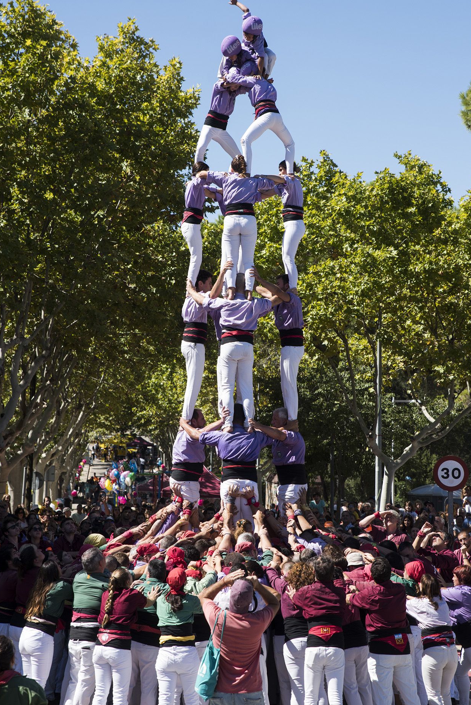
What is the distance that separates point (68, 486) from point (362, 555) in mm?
37652

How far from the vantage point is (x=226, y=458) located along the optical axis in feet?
42.6

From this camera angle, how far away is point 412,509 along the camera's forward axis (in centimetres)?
1983

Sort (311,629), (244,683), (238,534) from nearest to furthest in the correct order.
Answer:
(244,683) → (311,629) → (238,534)

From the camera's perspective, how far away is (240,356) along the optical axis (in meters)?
13.2

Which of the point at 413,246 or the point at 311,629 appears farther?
the point at 413,246

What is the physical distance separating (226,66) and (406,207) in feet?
51.6

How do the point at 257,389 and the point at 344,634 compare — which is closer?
the point at 344,634

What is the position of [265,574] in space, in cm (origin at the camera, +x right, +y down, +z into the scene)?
(28, 206, 824)

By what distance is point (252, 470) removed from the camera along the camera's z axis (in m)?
13.1

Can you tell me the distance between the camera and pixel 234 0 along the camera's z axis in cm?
1468

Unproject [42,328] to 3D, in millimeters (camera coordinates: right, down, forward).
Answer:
(-4821, -613, 21965)

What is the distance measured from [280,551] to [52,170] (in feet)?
39.6

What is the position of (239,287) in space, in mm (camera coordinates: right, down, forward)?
(64, -1003, 13526)

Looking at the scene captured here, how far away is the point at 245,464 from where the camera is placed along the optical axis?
1300 centimetres

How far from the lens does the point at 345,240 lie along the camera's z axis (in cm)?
2645

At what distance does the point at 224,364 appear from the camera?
13.2m

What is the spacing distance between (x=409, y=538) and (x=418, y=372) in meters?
16.7

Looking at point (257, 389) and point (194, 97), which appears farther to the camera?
point (257, 389)

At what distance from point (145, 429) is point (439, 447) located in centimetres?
1926

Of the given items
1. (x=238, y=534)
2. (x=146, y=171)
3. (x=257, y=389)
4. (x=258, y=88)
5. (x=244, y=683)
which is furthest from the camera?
(x=257, y=389)

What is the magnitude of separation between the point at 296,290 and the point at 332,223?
12343 millimetres

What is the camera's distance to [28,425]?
78.9ft
